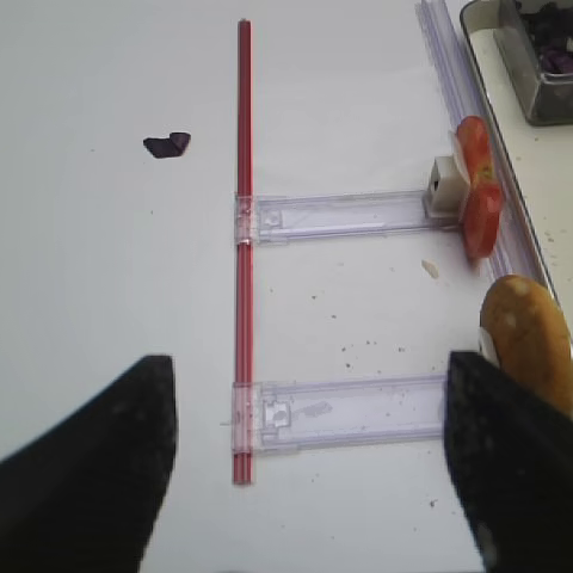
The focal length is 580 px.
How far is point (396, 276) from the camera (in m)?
0.380
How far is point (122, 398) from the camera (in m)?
0.096
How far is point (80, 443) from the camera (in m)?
0.082
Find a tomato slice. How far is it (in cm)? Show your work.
Location: (481, 214)
Edge pixels: (482, 184), (482, 257)
Apparent span = 257 - 184 = 73 px
Physical span ≈ 4.4 cm
Distance = focal length * physical span / apparent span = 580 * 4.4 / 73 = 35.0 cm
